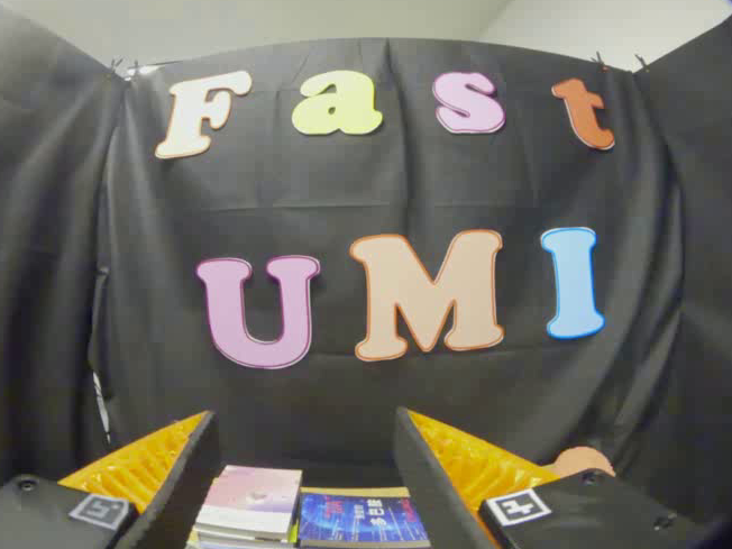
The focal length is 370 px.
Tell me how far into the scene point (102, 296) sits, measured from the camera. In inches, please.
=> 33.2 inches.
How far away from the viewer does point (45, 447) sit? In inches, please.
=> 21.2 inches.
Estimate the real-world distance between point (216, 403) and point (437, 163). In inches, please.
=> 36.0 inches.
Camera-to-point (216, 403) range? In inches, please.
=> 33.3 inches.
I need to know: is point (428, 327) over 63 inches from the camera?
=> No.
